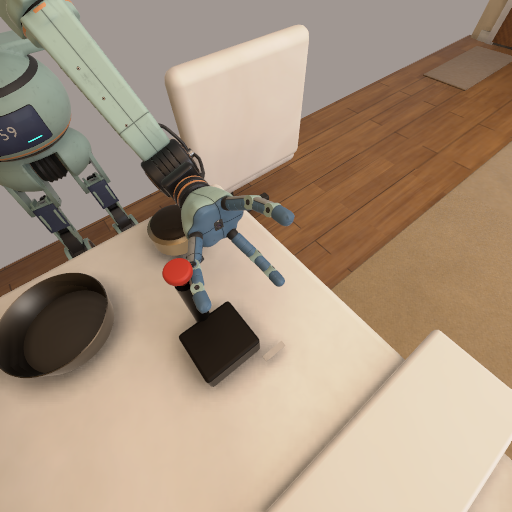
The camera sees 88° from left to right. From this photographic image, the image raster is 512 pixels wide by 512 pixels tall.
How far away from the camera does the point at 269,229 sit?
5.154ft

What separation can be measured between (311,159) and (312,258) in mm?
860

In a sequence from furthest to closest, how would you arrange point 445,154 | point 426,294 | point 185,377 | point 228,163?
point 445,154
point 426,294
point 228,163
point 185,377

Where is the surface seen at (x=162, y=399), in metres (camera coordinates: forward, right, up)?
(0.414, -0.146, -0.225)

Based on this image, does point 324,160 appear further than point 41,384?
Yes

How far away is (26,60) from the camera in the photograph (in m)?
0.668

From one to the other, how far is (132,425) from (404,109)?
2781 millimetres

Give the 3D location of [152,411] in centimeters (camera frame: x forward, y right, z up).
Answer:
(40.5, -15.9, -23.8)

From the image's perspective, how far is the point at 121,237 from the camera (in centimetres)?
59.7

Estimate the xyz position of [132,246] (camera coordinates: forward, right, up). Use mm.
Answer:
(582, -272, 21)

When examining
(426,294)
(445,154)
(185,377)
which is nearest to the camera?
(185,377)

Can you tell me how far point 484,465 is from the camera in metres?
0.341

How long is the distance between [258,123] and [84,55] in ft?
1.981

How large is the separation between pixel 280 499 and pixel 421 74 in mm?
3443

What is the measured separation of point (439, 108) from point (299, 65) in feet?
6.883

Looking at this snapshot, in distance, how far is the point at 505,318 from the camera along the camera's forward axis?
120.8 cm

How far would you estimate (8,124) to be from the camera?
628mm

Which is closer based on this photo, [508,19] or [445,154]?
[445,154]

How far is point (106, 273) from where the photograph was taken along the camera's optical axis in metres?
0.546

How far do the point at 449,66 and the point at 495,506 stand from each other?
11.628 feet

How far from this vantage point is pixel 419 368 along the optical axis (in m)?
0.407

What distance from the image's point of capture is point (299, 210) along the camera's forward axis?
164.6 centimetres

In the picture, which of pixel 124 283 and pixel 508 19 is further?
pixel 508 19
